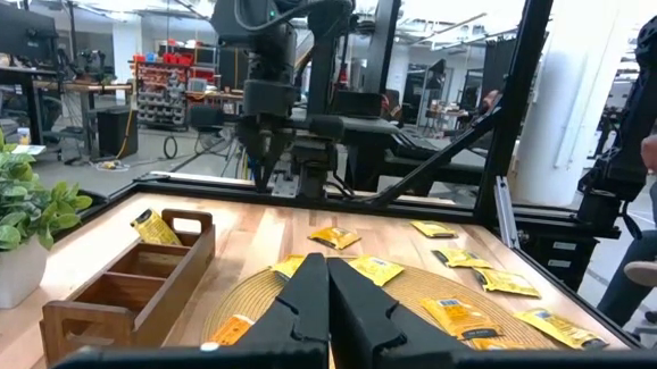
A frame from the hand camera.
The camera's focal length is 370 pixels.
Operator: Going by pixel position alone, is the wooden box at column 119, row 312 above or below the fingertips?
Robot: below
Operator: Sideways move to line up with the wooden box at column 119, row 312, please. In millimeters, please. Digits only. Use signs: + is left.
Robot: 154
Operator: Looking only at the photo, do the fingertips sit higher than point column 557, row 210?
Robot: no
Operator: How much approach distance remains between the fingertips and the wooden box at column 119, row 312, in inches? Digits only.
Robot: 6.1
